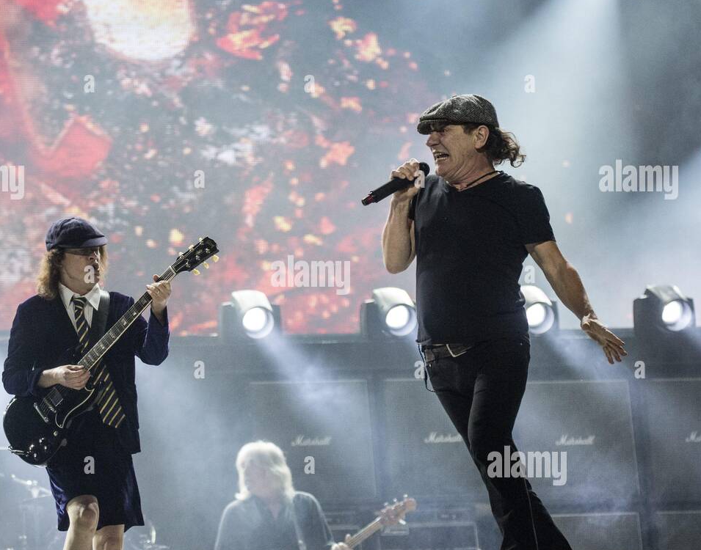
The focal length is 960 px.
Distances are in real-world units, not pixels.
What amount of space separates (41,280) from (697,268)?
7.77 m

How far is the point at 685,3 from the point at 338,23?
3.23m

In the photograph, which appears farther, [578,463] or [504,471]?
[578,463]

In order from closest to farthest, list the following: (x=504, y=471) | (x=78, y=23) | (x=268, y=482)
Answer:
(x=504, y=471)
(x=268, y=482)
(x=78, y=23)

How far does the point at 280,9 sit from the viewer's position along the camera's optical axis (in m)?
9.18

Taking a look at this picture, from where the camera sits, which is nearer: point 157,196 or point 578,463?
point 578,463

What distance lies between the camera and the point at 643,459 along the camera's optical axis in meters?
5.87

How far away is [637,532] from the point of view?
5.77 metres

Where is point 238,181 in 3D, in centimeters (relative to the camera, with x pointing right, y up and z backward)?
(-108, 89, -922)

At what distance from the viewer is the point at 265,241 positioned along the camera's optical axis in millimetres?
9218

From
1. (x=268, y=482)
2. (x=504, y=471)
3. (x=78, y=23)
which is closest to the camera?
(x=504, y=471)

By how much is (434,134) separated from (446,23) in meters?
6.92

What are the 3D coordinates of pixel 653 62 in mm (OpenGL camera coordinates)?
(2872, 2013, -9353)

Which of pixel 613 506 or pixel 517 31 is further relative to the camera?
pixel 517 31

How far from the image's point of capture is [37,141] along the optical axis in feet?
29.4

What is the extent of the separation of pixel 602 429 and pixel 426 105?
450 centimetres

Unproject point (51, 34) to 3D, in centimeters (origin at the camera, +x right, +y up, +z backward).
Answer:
(-281, 225, -902)

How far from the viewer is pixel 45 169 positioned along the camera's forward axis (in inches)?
352

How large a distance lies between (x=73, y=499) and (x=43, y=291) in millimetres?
646

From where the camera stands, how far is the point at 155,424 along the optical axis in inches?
226

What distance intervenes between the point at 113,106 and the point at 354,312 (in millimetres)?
3062

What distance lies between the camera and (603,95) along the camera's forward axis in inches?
369

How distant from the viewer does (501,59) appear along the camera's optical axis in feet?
30.6
